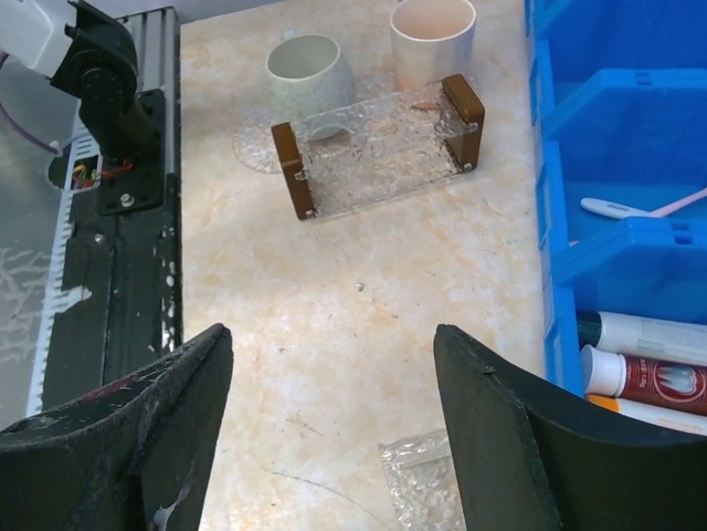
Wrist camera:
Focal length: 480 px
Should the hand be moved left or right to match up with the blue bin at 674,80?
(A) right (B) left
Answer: A
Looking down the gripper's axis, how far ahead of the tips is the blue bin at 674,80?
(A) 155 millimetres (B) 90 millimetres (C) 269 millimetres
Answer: C
